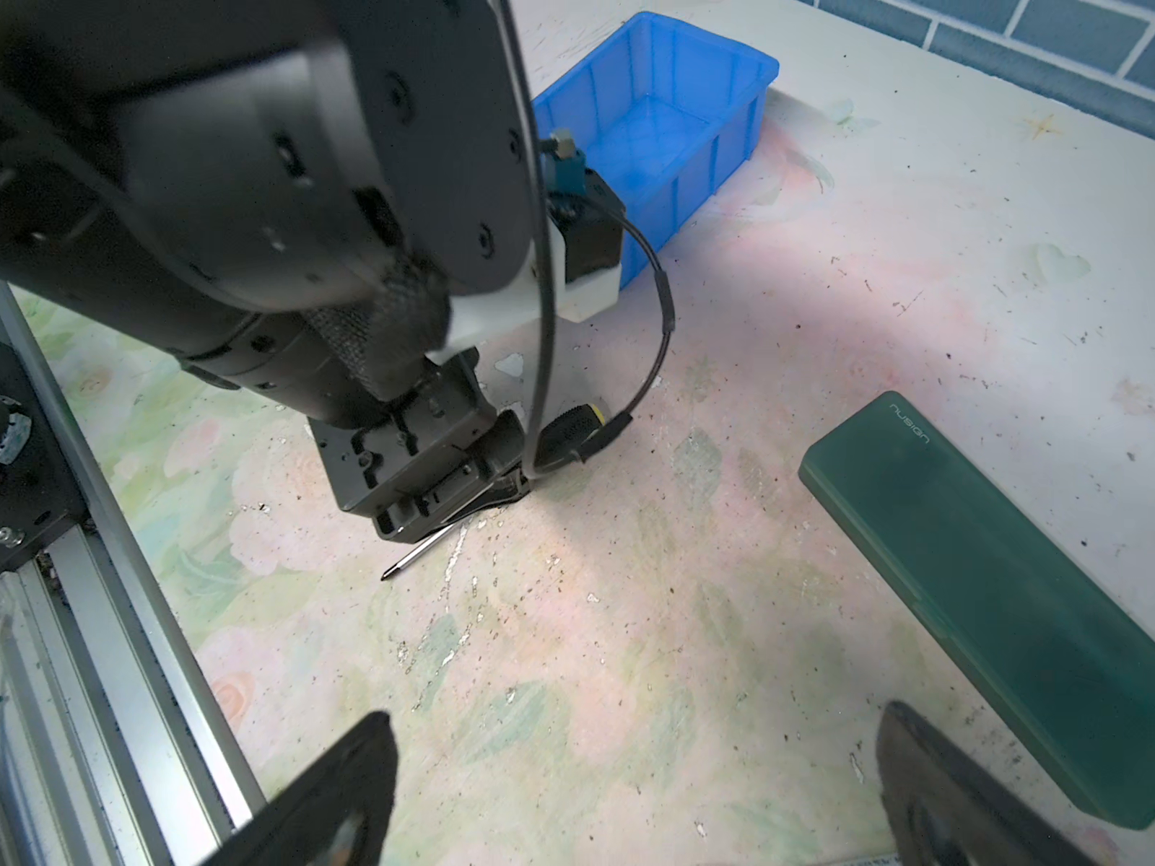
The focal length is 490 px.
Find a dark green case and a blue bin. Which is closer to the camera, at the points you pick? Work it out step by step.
Dark green case: pixel (1104, 708), depth: about 21.6 cm
Blue bin: pixel (661, 100), depth: about 42.6 cm
Comparison: 21.6 < 42.6
Closer to the camera: dark green case
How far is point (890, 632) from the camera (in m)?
0.254
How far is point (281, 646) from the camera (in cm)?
28.2
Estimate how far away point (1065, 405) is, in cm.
29.6
